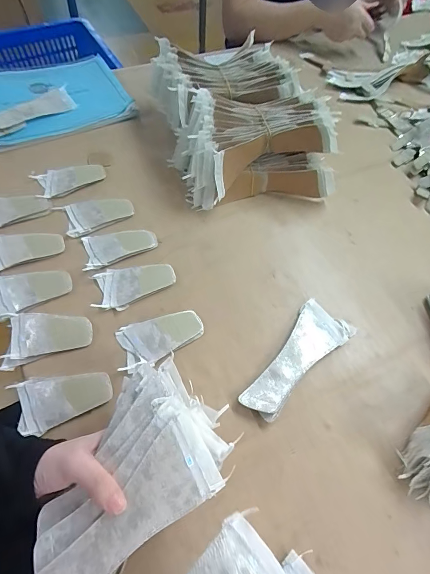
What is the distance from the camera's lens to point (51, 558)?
10.07 inches

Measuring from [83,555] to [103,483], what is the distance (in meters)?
0.05

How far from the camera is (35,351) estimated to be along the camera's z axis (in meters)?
0.39

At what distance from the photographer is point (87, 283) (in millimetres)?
442

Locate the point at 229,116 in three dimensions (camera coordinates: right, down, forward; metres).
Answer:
(0.021, -0.241, 0.480)

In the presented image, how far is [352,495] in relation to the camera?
34.1cm

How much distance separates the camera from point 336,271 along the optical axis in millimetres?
476

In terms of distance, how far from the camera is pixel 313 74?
0.71 m

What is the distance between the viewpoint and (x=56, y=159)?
0.54 meters

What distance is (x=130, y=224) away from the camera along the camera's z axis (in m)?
0.50

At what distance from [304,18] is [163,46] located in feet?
1.24

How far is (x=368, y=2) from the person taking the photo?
68.6 cm

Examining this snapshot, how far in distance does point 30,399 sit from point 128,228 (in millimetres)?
252

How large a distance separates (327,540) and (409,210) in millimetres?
475

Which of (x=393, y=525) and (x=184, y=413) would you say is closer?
(x=184, y=413)

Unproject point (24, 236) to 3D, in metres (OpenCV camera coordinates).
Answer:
(-0.264, -0.069, 0.469)

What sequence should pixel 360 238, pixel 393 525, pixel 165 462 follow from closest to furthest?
pixel 165 462 < pixel 393 525 < pixel 360 238

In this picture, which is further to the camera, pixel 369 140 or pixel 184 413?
pixel 369 140

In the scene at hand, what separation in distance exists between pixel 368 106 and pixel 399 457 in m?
0.62

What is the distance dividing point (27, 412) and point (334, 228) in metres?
0.46

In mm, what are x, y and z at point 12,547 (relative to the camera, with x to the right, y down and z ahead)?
(-197, 253, 330)

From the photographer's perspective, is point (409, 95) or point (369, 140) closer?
point (369, 140)

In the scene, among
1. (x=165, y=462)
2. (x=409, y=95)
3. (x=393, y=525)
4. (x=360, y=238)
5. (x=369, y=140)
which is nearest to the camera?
(x=165, y=462)
